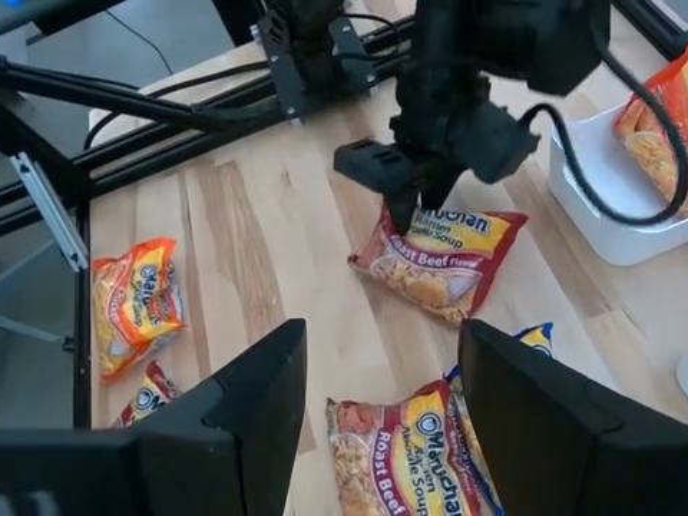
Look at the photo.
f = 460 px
**Question:** Check the distance from my fingertips to the packet at [136, 287].
a. 80.7 cm
b. 13.9 cm
c. 24.9 cm
d. 44.9 cm
**Answer:** d.

